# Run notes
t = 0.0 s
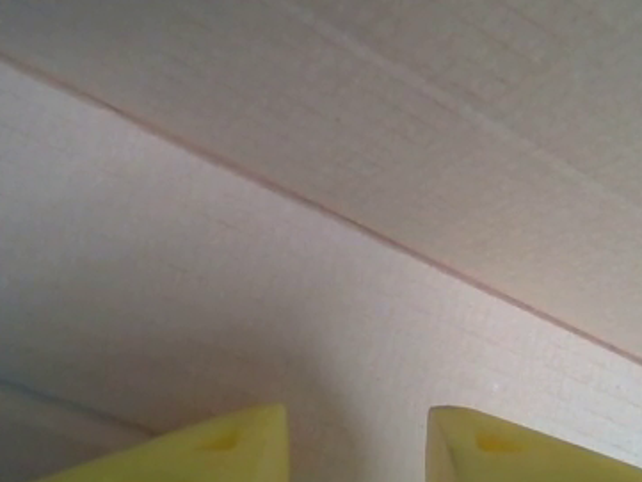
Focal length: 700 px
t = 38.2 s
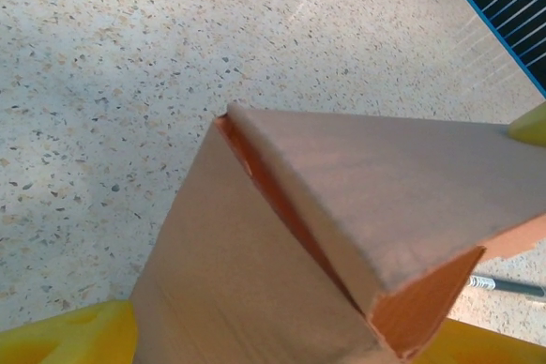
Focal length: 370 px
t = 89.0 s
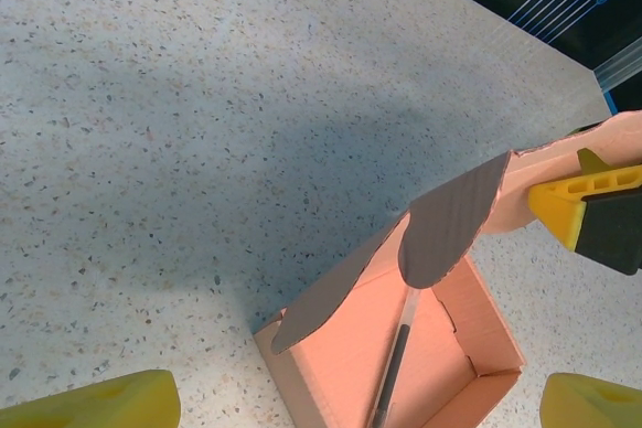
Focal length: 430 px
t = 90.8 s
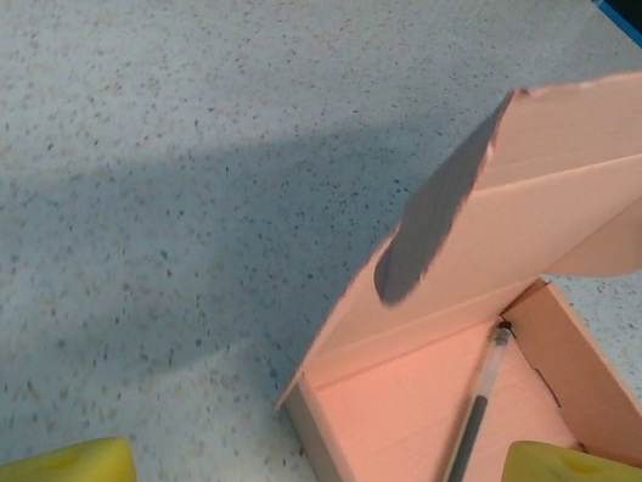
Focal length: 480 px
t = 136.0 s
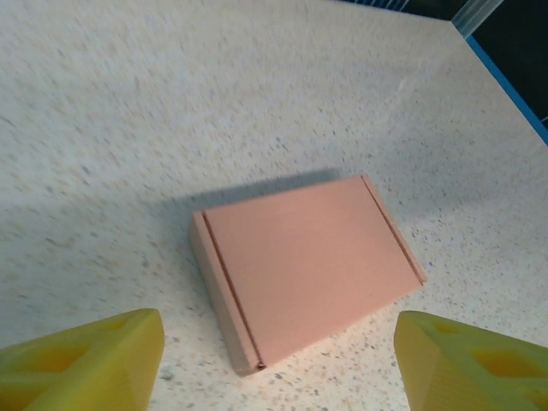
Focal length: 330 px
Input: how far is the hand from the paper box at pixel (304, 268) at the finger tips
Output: ~13.0cm
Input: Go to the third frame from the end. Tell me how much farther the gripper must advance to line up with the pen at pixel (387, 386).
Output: ~13.0cm
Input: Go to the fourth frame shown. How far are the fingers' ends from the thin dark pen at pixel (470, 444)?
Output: ~16.6cm
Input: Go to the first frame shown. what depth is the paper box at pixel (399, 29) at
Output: ~6.4cm
